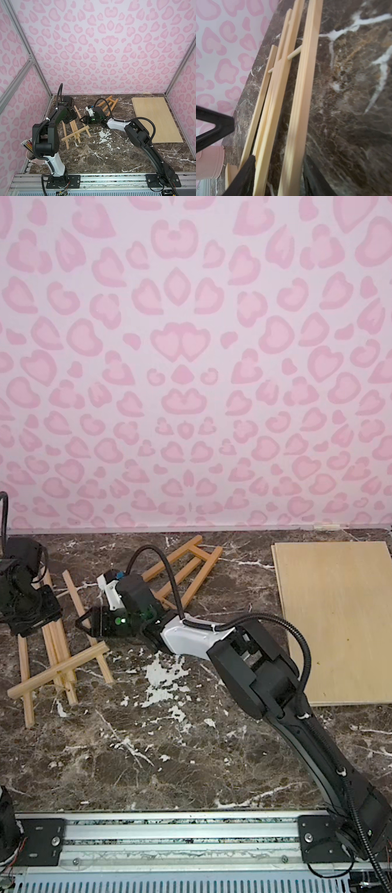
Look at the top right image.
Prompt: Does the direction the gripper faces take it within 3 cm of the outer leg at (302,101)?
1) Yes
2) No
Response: 2

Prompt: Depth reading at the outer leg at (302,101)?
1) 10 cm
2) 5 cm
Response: 1

